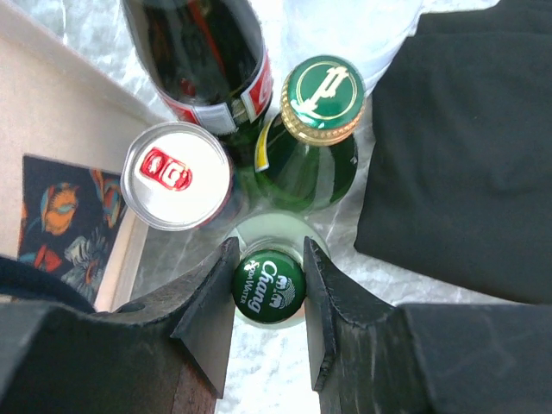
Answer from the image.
Q1. Report the depth value at the point at <262, 188>. Report lengths in centimeters.
A1. 20.9cm, roughly.

Q2. Report the depth value at the point at <393, 110>. Report lengths in centimeters.
A2. 28.1cm, roughly.

Q3. Report the depth value at the point at <346, 107>. Report lengths in centimeters.
A3. 10.7cm, roughly.

Q4. Report the depth value at the point at <423, 183>. Report lengths in centimeters.
A4. 26.9cm, roughly.

Q5. Report the depth value at the point at <308, 128>. Report lengths in centimeters.
A5. 11.0cm, roughly.

Q6. Report the depth value at the point at <523, 28>. Report lengths in centimeters.
A6. 26.4cm, roughly.

Q7. How far is it from the point at <346, 107> over to the point at <262, 188> in centimeters?
A7. Estimated: 10.8cm.

Q8. Work out how far the point at <234, 333> is from the camera's viewpoint. Report lengths in centimeters.
A8. Its depth is about 6.1cm.

